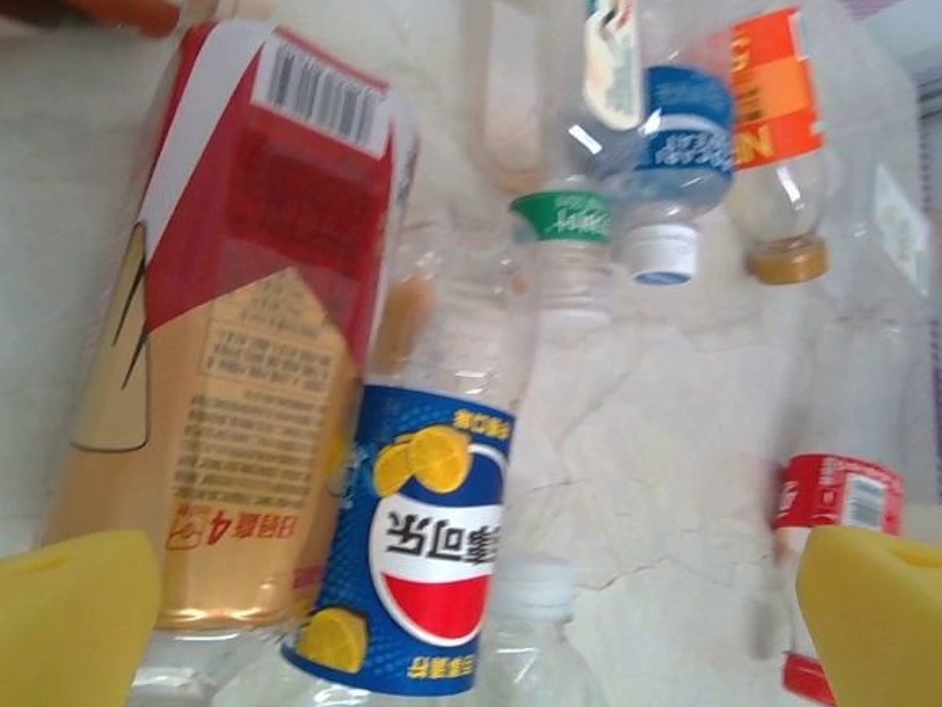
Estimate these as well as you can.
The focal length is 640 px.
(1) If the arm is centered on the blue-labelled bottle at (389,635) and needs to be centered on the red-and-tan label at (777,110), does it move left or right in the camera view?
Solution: Right
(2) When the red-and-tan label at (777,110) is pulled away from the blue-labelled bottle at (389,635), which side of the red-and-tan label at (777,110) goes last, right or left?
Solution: Left
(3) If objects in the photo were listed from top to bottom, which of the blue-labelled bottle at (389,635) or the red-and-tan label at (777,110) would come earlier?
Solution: The red-and-tan label
